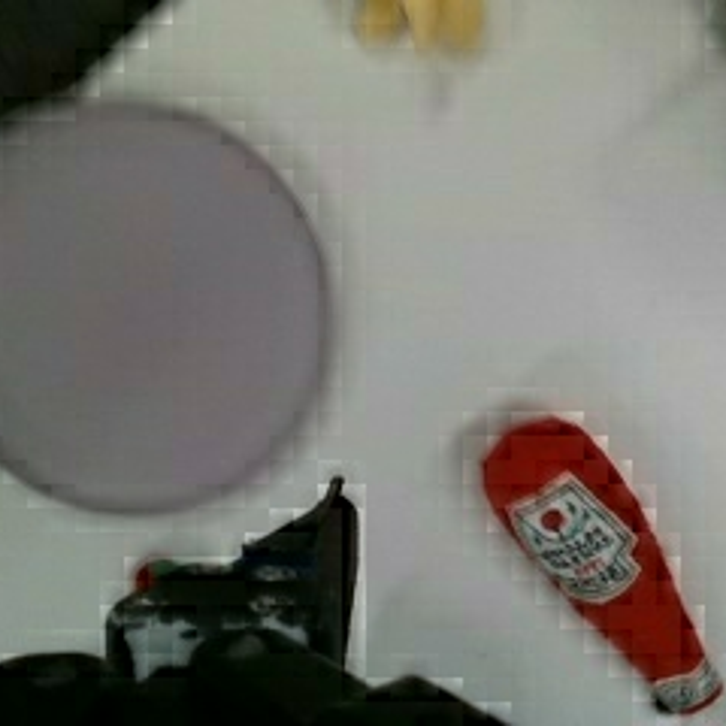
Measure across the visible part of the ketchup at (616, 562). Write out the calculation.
True size: about 5.9 cm
Edge pixels: (571, 597), (653, 535)
Size in pixels = sqrt((653 - 571)^2 + (597 - 535)^2) = 103 px
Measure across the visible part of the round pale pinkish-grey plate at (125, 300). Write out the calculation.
True size: about 23.9 cm
Edge pixels: (125, 104), (125, 509)
Size in pixels = 509 - 104 = 405 px
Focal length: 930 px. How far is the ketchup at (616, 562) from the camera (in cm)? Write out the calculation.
Distance = focal length * true size / size in pixels = 930 * 5.9 / 103 = 53.3 cm
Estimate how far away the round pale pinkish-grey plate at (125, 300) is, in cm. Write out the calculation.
Distance = focal length * true size / size in pixels = 930 * 23.9 / 405 = 54.9 cm
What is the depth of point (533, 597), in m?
0.571
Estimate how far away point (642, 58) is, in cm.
56.7
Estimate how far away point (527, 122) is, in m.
0.567
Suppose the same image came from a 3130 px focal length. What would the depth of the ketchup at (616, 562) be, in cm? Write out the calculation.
Distance = focal length * true size / size in pixels = 3130 * 5.9 / 103 = 179.3 cm
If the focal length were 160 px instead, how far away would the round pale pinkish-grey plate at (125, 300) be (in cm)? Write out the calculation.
Distance = focal length * true size / size in pixels = 160 * 23.9 / 405 = 9.4 cm
